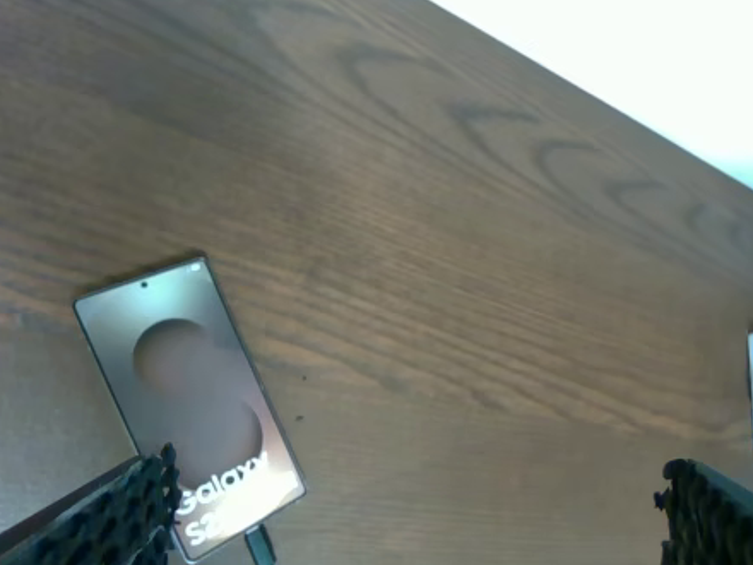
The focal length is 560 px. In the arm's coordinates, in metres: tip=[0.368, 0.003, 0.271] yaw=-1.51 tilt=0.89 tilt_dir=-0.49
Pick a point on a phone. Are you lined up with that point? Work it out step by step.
Phone: pixel (180, 375)
Going straight down, the gripper lands at: (170, 458)
Offset right in the picture ≈ -0.001 m
Offset up in the picture ≈ 0.046 m
Picture right, in the arm's axes = (cos(yaw), sin(yaw)) = (cos(-1.51), sin(-1.51)) = (0.061, -0.998)
Picture up, in the arm's axes = (-sin(yaw), cos(yaw)) = (0.998, 0.061)
Move = offset right · picture right + offset up · picture up = -0.001 · (0.061, -0.998) + 0.046 · (0.998, 0.061) = (0.046, 0.004) m
Goal = tip + move = (0.368, 0.003) + (0.046, 0.004) = (0.414, 0.007) m
Distance to move = √(0.046² + 0.004²) = 0.046 m
Lined up (within 0.02 m)? 0.046 ≥ 0.02, so no
